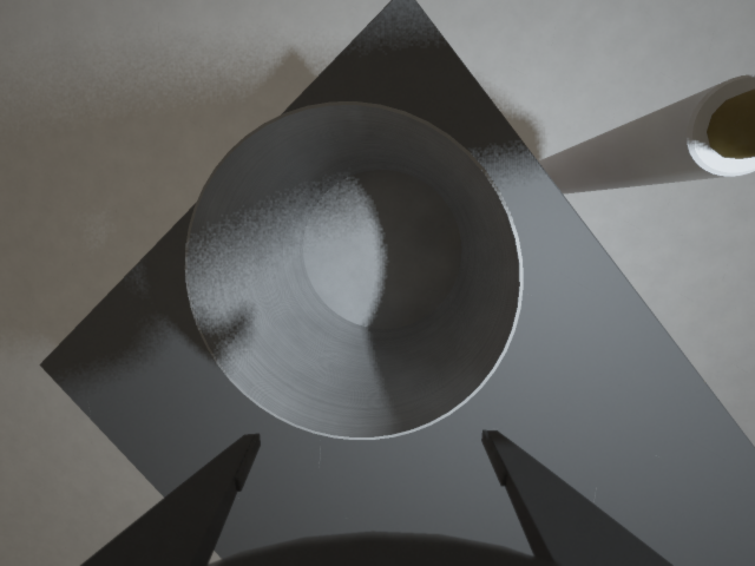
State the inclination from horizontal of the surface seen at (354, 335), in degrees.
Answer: 79 degrees
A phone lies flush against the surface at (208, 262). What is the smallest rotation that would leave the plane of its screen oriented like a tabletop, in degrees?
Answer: 90 degrees
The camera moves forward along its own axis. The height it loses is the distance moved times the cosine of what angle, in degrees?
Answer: 14 degrees
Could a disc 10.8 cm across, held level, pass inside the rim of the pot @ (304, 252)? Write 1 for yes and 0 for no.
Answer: 1
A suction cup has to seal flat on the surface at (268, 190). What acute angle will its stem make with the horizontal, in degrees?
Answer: 4 degrees
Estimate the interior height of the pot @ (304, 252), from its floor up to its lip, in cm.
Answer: 18.8 cm
